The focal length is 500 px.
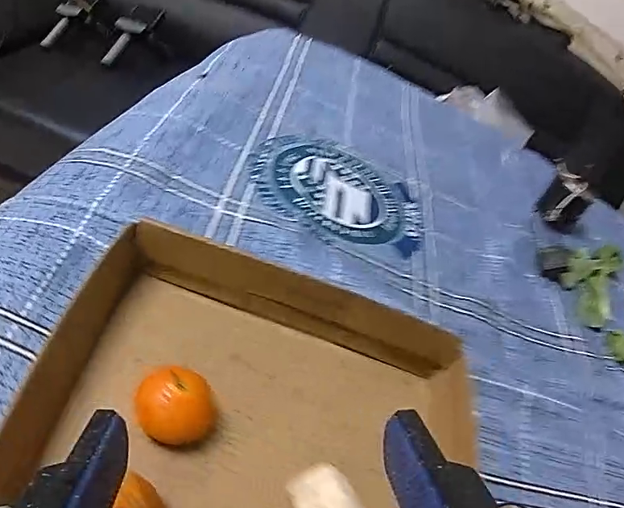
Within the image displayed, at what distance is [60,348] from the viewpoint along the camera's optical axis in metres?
0.191

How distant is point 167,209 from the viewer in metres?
0.313

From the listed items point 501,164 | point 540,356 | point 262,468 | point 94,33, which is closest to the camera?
point 262,468

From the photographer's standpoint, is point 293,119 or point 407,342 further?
point 293,119

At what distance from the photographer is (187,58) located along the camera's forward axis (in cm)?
123.2

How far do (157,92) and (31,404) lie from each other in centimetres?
32.6

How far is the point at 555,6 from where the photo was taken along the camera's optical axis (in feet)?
4.210

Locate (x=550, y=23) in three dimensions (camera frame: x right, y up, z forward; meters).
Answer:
(0.758, 0.720, 1.302)

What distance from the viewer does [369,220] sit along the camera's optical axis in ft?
1.317

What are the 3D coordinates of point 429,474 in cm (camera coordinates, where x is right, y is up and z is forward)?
(2.4, -4.3, 8.9)

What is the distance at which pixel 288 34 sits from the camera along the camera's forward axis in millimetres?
603

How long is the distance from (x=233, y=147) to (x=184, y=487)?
0.277m

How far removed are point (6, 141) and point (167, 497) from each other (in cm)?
105.1

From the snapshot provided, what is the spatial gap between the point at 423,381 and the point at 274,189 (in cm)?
18.2

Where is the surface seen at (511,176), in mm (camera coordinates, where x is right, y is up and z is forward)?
(258, 101, 597)

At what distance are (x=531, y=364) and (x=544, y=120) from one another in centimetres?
112.9

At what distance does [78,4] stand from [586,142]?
1459 millimetres

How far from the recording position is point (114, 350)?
230 millimetres

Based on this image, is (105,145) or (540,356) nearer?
(105,145)

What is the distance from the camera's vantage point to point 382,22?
3.990 feet

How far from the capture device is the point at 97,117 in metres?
0.955

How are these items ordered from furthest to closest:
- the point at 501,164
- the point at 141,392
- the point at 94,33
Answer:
the point at 94,33 → the point at 501,164 → the point at 141,392

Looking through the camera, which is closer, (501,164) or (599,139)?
(501,164)
